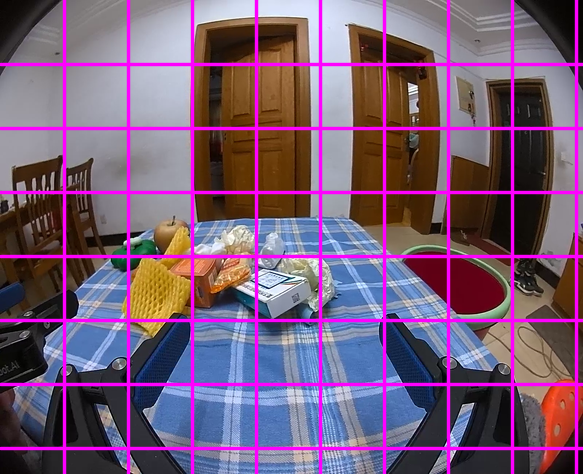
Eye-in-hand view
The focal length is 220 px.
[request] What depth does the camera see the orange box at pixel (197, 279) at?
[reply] 23.0 centimetres
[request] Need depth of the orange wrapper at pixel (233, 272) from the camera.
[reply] 25.6 centimetres
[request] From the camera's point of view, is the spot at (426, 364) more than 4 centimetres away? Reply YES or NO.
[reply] YES
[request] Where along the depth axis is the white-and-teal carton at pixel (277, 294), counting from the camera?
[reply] 19.8 centimetres
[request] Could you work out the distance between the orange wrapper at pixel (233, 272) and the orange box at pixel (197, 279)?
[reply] 4.5 centimetres
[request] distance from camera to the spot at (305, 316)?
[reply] 21.9 centimetres
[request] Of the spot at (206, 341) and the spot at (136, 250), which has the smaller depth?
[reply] The spot at (206, 341)
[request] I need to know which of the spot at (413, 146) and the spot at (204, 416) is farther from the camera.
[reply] The spot at (413, 146)
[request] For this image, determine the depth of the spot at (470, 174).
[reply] 177.1 centimetres
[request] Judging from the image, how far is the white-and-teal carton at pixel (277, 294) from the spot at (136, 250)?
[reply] 29.4 centimetres
